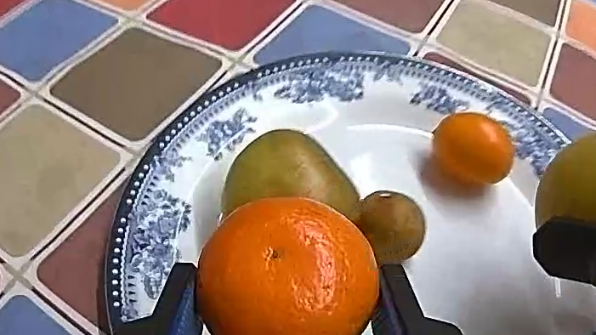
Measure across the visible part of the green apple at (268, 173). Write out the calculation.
Actual span ≈ 4.1 cm
Edge pixels: (226, 173), (346, 174)
Span in pixels = √((346 - 226)² + (174 - 173)²) = 120 px
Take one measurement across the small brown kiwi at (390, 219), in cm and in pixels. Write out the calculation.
Actual span ≈ 2.8 cm
Edge pixels: (374, 192), (412, 256)
Span in pixels = √((412 - 374)² + (256 - 192)²) = 74 px
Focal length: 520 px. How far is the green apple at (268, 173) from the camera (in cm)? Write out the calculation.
Distance = focal length × actual span / span in pixels = 520 × 4.1 / 120 = 17.8 cm
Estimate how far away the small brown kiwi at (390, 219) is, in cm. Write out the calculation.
Distance = focal length × actual span / span in pixels = 520 × 2.8 / 74 = 19.7 cm
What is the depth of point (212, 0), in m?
0.310
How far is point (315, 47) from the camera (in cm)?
28.5
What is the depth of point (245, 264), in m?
0.102
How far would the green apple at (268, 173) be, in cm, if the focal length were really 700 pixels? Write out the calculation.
Distance = focal length × actual span / span in pixels = 700 × 4.1 / 120 = 23.9 cm
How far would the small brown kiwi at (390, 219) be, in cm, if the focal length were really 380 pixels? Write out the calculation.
Distance = focal length × actual span / span in pixels = 380 × 2.8 / 74 = 14.4 cm
